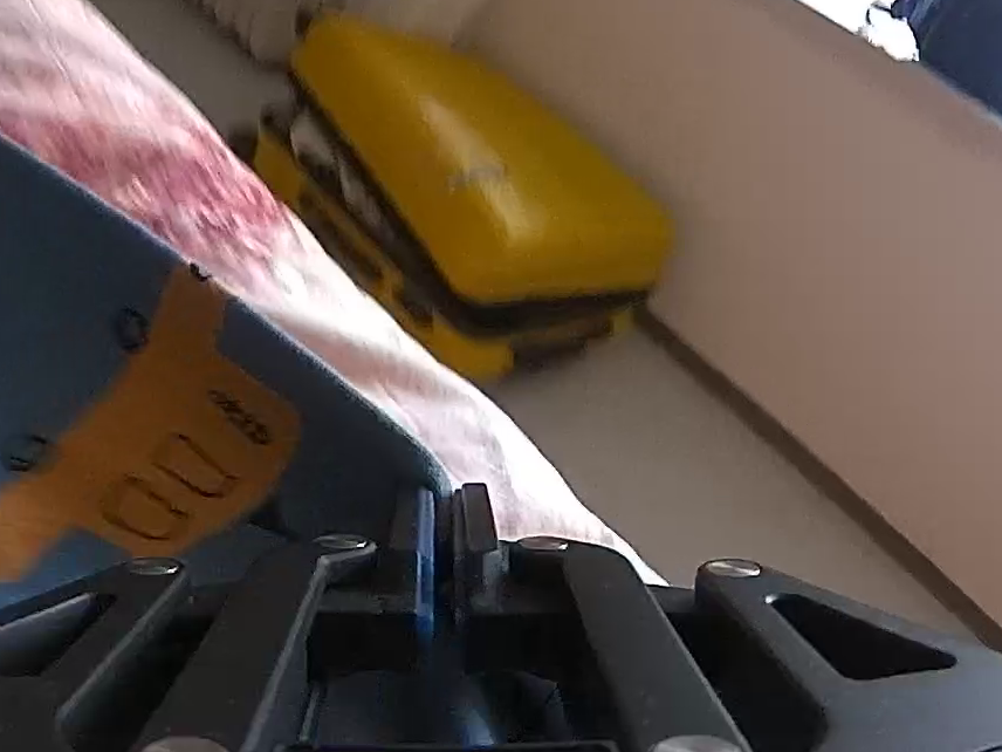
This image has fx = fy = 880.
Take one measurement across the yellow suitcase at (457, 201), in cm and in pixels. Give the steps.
True span ≈ 69.7 cm
Edges: (291, 56), (609, 333)
Span in pixels = √((609 - 291)² + (333 - 56)²) = 422 px
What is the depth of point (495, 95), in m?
1.451
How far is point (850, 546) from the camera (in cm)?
124.6
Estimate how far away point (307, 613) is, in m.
0.080
